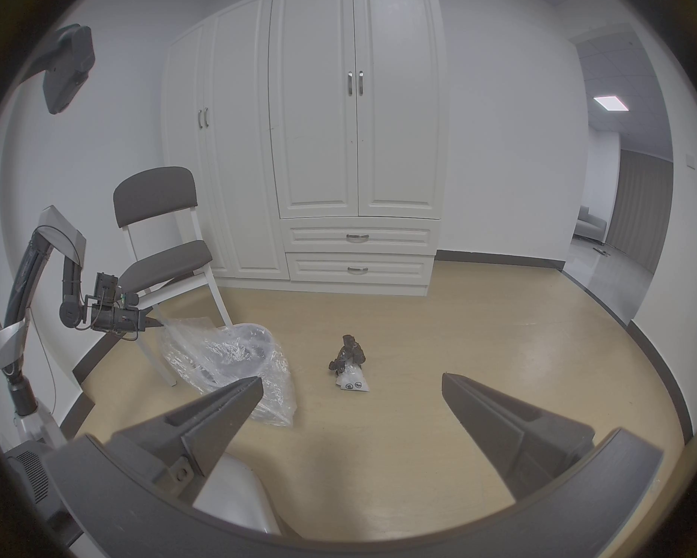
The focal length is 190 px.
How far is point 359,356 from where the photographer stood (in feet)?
1.82

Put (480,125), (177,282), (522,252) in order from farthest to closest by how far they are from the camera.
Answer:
(522,252)
(480,125)
(177,282)

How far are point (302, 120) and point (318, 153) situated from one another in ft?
0.56

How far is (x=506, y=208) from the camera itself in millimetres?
1217

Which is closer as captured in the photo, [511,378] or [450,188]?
[511,378]

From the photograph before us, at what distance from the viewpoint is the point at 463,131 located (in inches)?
40.71

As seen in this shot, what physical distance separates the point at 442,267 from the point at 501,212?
2.195ft

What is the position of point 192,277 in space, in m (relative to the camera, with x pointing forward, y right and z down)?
(0.533, -0.514, -0.006)

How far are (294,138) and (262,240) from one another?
54.6cm

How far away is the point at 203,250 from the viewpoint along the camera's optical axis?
1.975 ft

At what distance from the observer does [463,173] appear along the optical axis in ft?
3.85

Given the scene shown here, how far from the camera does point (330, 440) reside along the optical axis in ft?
1.50

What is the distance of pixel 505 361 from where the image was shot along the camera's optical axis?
63.7 centimetres

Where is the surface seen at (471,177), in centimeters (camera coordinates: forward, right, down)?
(117.5, 89.0, -73.8)

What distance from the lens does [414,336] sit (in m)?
0.82

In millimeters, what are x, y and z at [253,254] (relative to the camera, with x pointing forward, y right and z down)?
(1065, -555, -144)

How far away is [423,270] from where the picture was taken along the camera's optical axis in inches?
38.82

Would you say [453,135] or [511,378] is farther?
[453,135]

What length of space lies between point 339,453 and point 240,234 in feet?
3.64

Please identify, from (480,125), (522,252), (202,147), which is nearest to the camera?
(202,147)

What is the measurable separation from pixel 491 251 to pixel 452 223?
1.470 feet

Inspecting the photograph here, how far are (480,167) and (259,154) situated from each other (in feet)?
4.69

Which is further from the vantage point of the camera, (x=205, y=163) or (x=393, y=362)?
(x=205, y=163)
